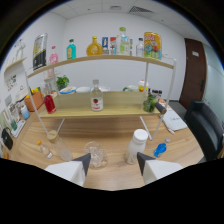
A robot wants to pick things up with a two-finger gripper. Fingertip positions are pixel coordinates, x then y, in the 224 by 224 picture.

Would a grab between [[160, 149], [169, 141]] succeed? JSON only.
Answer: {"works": true}

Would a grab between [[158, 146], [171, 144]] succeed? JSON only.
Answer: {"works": false, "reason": "blocked"}

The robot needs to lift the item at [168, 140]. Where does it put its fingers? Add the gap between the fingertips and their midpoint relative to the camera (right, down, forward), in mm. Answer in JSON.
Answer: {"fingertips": [[162, 139], [164, 149]], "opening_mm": 47, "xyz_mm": [190, 119, 267]}

